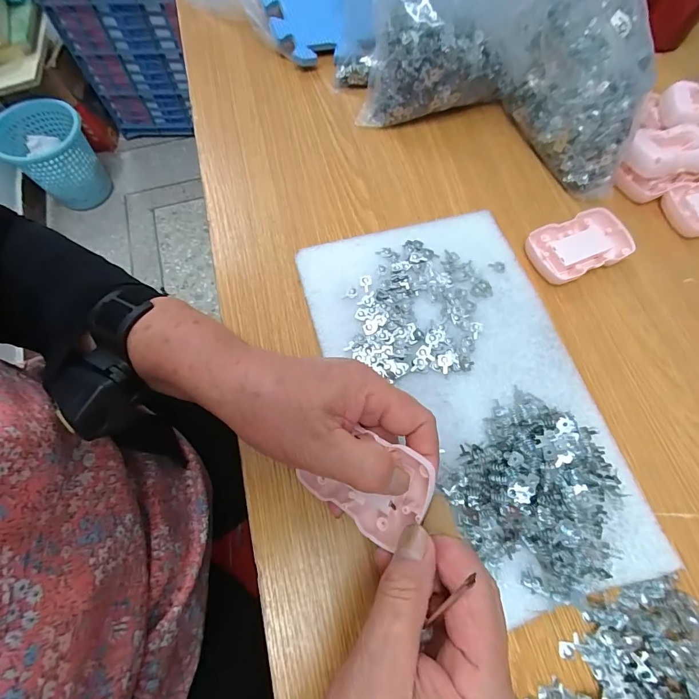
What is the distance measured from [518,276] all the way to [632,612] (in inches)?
9.82

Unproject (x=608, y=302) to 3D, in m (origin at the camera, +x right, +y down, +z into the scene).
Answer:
(0.229, -0.042, 0.325)

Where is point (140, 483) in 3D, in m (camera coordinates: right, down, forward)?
(-0.170, 0.109, 0.299)

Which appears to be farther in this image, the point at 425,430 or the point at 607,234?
the point at 607,234

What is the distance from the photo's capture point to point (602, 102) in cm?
32.7

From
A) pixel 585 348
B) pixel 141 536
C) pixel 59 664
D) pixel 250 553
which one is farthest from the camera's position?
pixel 250 553

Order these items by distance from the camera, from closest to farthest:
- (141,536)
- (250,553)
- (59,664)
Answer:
(59,664), (141,536), (250,553)

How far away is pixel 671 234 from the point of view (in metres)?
0.35

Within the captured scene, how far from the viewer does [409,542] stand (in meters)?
0.18

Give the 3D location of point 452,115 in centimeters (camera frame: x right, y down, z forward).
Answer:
(11.3, -25.8, 40.6)

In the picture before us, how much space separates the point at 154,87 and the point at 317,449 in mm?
1739

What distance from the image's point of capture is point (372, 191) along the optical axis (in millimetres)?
362

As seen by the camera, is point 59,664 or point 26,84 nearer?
point 59,664

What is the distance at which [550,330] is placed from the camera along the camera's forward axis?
0.30 m

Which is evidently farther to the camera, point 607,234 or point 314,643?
point 607,234

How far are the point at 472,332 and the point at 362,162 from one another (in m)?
0.21

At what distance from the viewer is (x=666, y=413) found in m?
0.29

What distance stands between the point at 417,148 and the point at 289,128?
0.451 feet

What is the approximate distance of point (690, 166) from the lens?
0.35 m

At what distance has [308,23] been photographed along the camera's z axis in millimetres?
749

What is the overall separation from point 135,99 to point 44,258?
1585 mm

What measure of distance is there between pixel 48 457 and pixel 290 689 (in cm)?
19.9

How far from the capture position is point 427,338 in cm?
29.2
